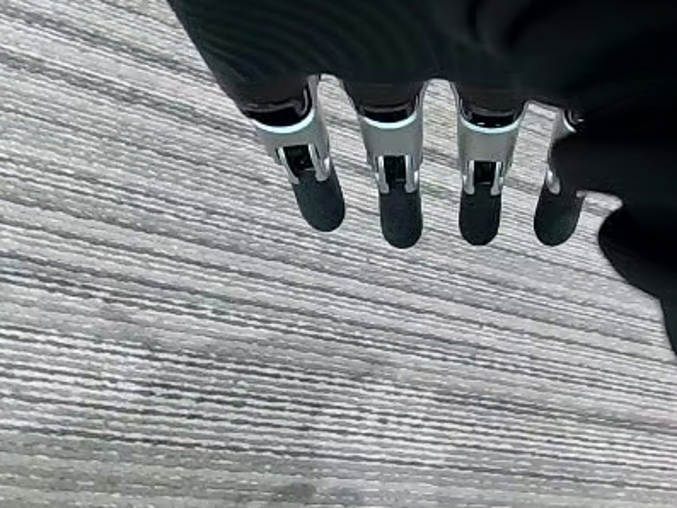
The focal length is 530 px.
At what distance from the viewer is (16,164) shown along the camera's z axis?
303mm

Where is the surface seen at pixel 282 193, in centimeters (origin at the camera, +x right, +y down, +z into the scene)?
(-3.2, -3.5, 34.1)

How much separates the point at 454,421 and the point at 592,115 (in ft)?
0.835

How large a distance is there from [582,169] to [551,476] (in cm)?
27.7

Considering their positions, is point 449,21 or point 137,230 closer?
point 449,21

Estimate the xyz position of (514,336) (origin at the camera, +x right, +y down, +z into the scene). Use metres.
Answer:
(0.114, 0.052, 0.331)

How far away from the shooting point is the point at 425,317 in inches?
12.65

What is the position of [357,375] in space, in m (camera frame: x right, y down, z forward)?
(0.010, 0.066, 0.287)

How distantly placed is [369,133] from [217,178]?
20.0 centimetres

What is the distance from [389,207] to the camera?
0.577 feet

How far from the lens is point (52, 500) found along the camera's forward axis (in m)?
0.221

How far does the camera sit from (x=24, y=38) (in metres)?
0.349

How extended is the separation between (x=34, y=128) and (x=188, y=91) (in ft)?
0.281

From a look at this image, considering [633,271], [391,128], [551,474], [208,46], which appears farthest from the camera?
[551,474]

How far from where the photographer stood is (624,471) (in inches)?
11.70

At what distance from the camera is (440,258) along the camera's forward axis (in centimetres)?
35.0

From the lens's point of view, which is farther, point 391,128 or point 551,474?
point 551,474

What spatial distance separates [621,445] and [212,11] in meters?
0.336

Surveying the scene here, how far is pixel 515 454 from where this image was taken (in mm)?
285

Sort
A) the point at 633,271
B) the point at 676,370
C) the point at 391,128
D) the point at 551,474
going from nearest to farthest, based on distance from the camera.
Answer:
1. the point at 633,271
2. the point at 391,128
3. the point at 551,474
4. the point at 676,370

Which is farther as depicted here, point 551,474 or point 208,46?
point 551,474

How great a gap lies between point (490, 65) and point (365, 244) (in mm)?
261

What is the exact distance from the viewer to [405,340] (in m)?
0.308
